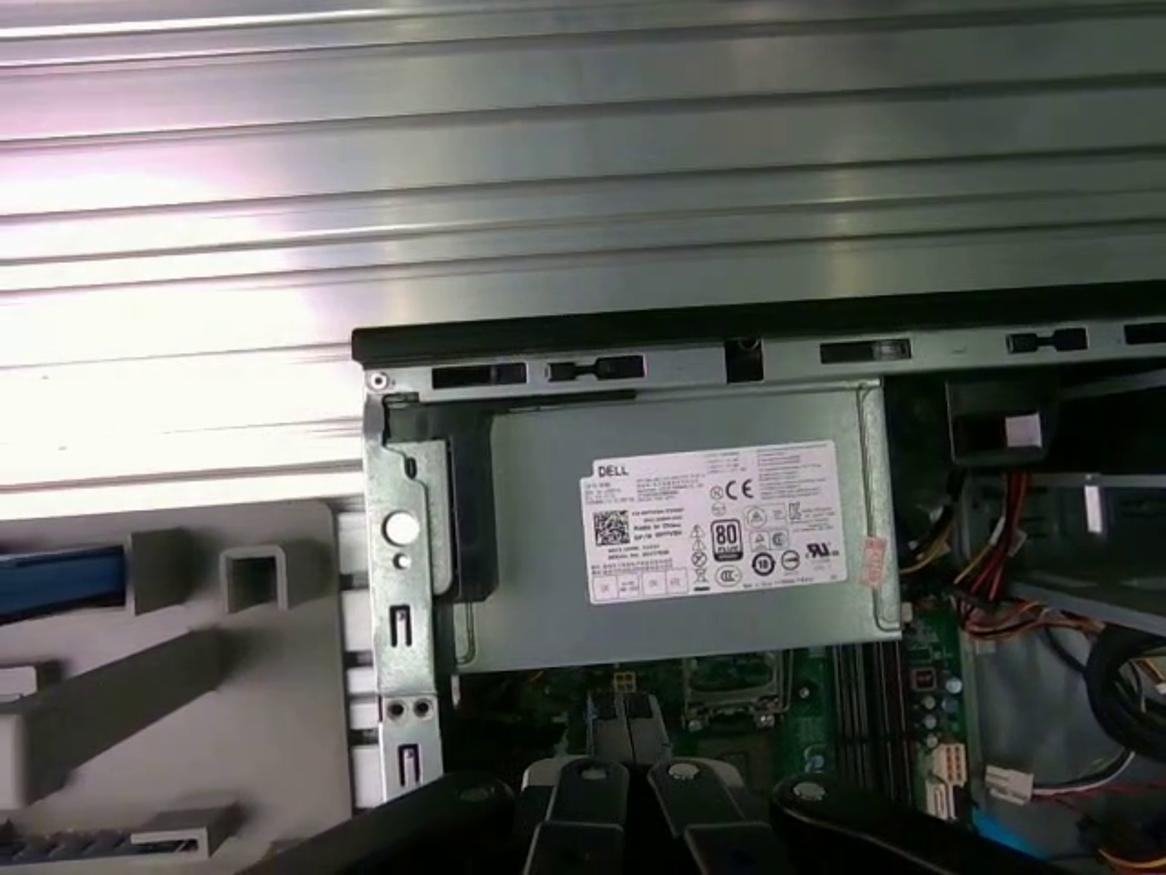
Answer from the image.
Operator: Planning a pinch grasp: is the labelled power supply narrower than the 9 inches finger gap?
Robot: Yes.
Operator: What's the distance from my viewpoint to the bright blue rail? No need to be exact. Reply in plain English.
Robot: It's about 11 inches away.
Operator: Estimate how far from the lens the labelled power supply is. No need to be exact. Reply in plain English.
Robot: 8 inches.
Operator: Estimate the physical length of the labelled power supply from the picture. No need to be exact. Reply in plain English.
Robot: I'd guess 5 inches.
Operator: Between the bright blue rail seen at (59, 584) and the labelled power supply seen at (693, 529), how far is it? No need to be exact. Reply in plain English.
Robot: Around 10 inches, point to point.
